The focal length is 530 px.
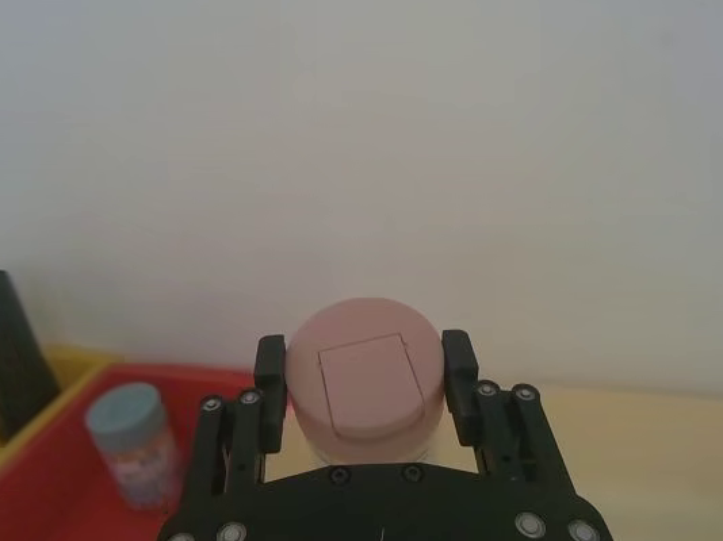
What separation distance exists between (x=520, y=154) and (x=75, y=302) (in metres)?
0.381

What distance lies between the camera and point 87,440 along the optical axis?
15.98 inches

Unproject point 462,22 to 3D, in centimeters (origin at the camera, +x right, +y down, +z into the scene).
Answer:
(5.0, -12.3, 26.0)

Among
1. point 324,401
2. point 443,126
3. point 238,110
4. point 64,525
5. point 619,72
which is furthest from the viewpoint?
point 64,525

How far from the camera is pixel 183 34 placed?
1.051ft

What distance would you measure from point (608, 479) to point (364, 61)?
1.003 ft

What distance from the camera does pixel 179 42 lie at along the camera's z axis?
0.323 metres

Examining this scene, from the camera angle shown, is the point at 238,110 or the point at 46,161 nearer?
the point at 238,110

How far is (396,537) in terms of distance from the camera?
102 millimetres

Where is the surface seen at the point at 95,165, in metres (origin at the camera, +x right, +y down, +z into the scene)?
(-0.195, -0.077, 0.380)

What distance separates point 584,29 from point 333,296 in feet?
0.726

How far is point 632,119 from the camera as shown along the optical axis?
0.267m

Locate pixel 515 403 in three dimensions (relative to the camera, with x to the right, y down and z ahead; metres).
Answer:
(0.042, 0.037, 0.148)

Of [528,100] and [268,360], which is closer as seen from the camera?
[268,360]

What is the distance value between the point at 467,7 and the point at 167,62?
0.191 metres

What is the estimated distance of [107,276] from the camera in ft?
1.401

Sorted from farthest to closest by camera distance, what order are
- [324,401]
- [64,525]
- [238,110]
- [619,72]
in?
[64,525] → [238,110] → [619,72] → [324,401]

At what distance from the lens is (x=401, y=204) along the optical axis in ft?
1.064

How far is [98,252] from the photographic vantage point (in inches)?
16.43

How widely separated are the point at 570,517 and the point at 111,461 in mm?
342

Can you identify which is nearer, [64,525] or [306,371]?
[306,371]

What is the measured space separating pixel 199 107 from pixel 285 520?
291mm

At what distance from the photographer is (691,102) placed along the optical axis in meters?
0.258
